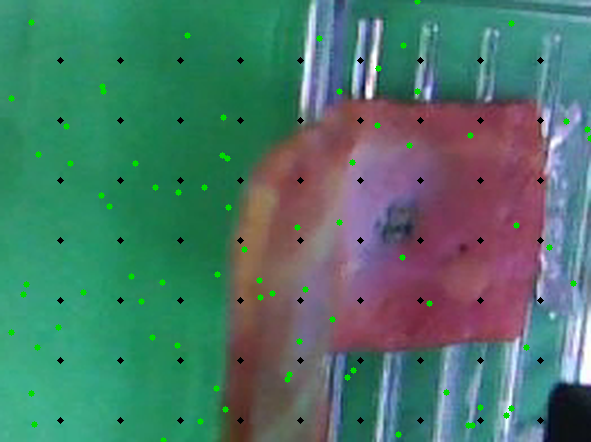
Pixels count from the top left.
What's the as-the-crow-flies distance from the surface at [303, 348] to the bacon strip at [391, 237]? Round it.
8 cm.
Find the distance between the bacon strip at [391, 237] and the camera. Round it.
19 cm.
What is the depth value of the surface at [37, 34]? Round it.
18 cm.
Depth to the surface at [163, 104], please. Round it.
19 cm.
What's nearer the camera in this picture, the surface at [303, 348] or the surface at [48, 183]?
The surface at [303, 348].
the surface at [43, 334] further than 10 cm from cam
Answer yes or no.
Yes.
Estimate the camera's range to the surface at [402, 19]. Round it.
19 cm.
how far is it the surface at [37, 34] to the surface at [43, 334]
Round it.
5 cm.
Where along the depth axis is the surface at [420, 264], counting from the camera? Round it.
20 cm.
